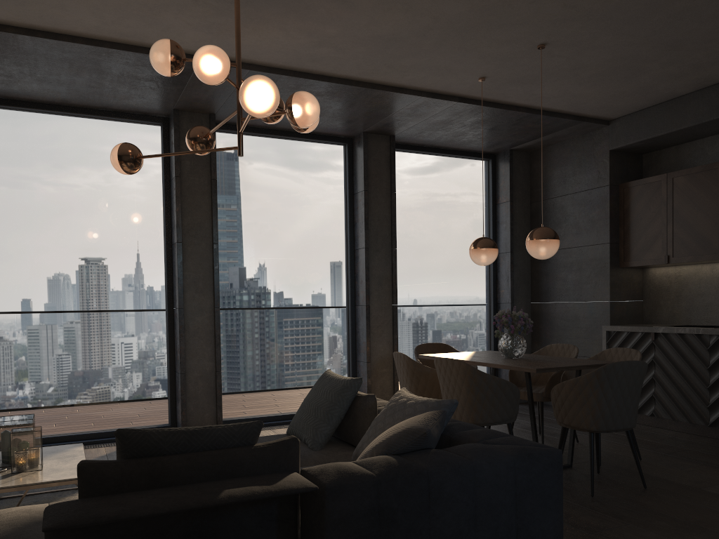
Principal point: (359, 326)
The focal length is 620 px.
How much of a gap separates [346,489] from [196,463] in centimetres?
54

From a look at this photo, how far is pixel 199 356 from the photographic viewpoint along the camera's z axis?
5.78 m

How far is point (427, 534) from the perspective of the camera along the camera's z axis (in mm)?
2337

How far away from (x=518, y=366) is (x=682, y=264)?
9.52 feet

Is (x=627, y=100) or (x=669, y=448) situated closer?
(x=669, y=448)

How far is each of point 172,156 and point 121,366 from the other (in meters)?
2.00

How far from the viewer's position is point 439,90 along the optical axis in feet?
17.7

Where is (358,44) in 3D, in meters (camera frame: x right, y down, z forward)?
(-0.01, -2.00, 4.41)

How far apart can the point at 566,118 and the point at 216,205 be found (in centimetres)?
352

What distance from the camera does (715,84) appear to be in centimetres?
533

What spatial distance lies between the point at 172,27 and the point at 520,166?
455cm

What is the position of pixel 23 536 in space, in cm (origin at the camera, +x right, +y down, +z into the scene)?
(-121, 76, 223)

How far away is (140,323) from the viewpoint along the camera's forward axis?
581cm

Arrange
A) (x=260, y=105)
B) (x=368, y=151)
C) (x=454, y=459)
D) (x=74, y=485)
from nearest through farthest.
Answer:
(x=454, y=459)
(x=260, y=105)
(x=74, y=485)
(x=368, y=151)

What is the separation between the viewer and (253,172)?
6243 millimetres

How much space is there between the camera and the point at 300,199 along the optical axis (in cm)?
647

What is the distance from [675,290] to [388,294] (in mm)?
2908

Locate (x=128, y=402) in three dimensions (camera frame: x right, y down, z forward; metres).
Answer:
(-2.15, 0.71, 5.78)

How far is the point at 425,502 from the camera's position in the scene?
2.33m

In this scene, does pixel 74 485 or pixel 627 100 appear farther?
pixel 627 100

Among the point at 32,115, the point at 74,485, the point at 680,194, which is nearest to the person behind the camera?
the point at 74,485

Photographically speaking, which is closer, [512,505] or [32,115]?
[512,505]

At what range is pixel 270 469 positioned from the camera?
2.30m
